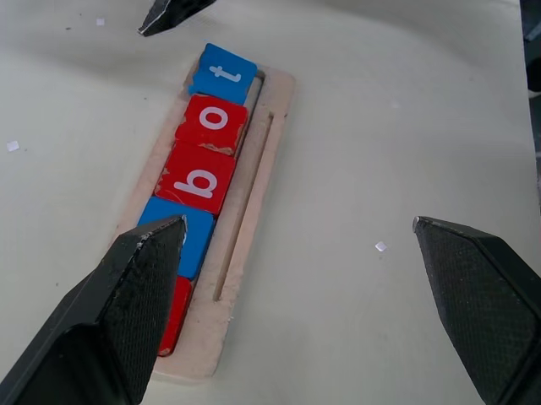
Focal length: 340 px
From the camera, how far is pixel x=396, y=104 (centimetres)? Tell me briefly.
By my estimate, pixel x=396, y=104 is 20.3 cm from the camera.
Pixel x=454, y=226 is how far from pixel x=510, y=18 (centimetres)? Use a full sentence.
A string stretched from pixel x=510, y=18 to pixel x=454, y=226 would measure 27.1 cm.
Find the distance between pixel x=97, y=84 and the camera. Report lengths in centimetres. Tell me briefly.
By my estimate, pixel x=97, y=84 is 17.8 cm from the camera.
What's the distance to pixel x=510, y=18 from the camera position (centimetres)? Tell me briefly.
Pixel x=510, y=18 has a depth from the camera of 25.8 cm.
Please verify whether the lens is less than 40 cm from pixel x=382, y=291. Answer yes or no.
yes
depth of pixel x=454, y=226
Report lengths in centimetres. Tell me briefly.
The distance from the camera to pixel x=454, y=226 is 8.4 cm.
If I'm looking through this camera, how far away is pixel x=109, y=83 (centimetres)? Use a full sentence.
From where the picture was taken, pixel x=109, y=83 is about 17.9 cm away.
